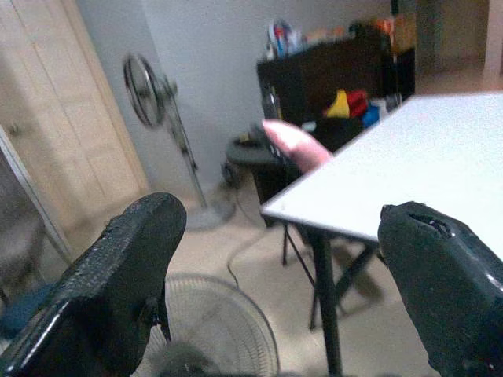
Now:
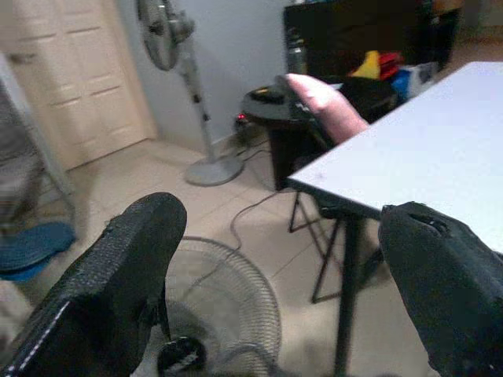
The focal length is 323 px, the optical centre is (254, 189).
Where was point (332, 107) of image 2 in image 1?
[302, 147]
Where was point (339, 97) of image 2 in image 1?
[308, 138]
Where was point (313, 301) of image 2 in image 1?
[311, 328]
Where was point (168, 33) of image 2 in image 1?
[154, 96]
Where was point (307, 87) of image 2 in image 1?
[279, 132]
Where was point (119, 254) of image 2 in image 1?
on the gripper
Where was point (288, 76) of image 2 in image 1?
[263, 123]
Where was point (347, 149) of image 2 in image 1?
[311, 180]
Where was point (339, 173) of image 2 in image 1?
[303, 204]
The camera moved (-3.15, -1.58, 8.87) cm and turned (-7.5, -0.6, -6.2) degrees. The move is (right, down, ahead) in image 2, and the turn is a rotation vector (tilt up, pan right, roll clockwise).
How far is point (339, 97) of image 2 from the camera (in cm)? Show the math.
In image 1: (308, 138)
Lens distortion: small
Corrected for the turn = (308, 138) rotated by (7.5, 0.6, 6.2) degrees = (321, 100)
Disparity in x = 321 - 339 = -18 px
Pixels from centre = 321 - 254 = 67 px
Depth = (focal length * move right - pixels from centre * move ahead) / disparity = (323 * (-3.15) - 67 * 8.87) / (-18) = (-1017.45 - 594.29) / (-18) = -1611.74 / (-18) = 89.5 cm
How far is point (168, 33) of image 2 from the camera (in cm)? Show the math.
In image 1: (154, 96)
Lens distortion: small
Corrected for the turn = (154, 96) rotated by (7.5, 0.6, 6.2) degrees = (166, 38)
Disparity in y = 38 - 33 = 5 px, too small to triangulate
Estimated depth: about 131.1 cm
